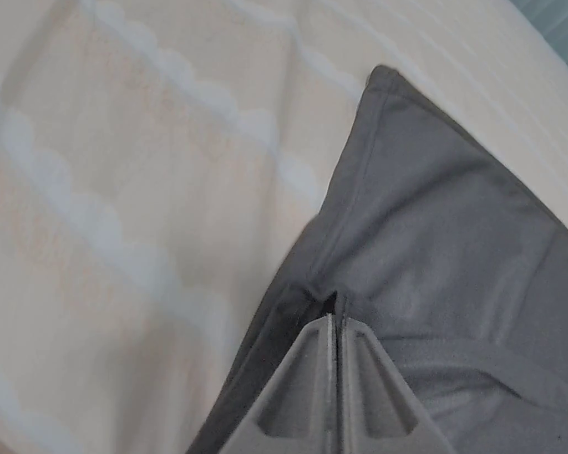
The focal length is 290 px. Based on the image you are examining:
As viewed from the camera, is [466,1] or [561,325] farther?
[466,1]

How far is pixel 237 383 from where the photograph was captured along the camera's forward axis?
0.105 m

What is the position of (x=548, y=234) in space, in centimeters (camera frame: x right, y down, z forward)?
(23.9, 1.7, 19.8)

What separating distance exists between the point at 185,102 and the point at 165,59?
3.0 centimetres

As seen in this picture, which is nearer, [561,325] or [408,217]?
[408,217]

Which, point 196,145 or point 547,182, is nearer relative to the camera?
point 196,145

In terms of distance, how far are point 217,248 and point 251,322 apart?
32mm

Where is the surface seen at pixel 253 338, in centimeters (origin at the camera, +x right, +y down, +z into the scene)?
(-1.3, 4.4, 11.3)

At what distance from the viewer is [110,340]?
9.6cm

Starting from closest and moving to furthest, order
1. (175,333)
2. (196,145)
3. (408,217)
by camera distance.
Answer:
(175,333)
(196,145)
(408,217)

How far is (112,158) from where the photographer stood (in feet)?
0.368

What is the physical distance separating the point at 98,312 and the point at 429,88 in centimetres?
26.2

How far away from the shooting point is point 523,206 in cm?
19.5

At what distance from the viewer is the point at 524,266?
172 millimetres

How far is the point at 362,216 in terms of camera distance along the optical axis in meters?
0.139

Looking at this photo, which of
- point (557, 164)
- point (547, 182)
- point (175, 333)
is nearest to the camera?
point (175, 333)

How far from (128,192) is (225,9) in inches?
5.25

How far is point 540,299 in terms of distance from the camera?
0.169 metres

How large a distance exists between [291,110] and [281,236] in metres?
0.070

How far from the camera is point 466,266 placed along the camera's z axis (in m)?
0.152

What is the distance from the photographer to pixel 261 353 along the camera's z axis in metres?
0.110

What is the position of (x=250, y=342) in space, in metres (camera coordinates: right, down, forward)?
(-0.014, 0.045, 0.112)

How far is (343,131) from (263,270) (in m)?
0.092
